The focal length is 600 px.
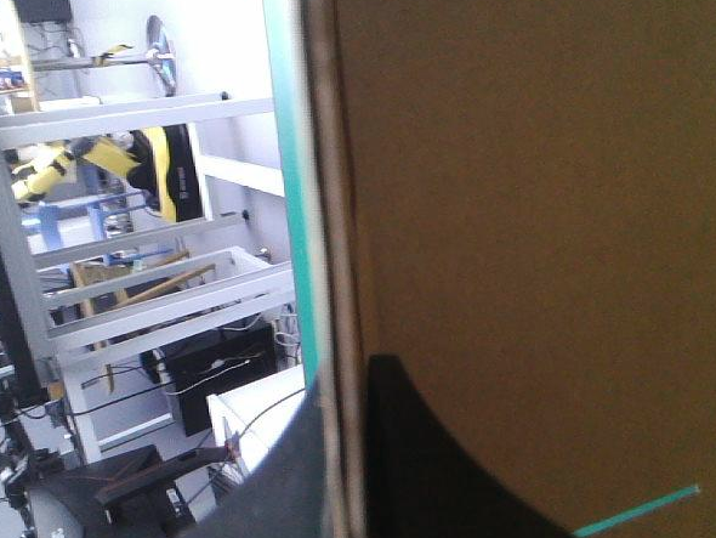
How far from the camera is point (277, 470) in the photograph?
79mm

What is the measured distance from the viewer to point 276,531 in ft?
0.21

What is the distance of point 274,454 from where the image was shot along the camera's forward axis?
0.273ft

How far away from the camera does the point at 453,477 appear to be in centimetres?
7.6

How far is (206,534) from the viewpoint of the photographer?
6.5cm

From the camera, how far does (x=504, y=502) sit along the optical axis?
0.231 feet

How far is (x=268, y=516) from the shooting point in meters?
0.07

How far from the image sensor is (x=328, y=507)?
0.07m

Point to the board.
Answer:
(543,200)
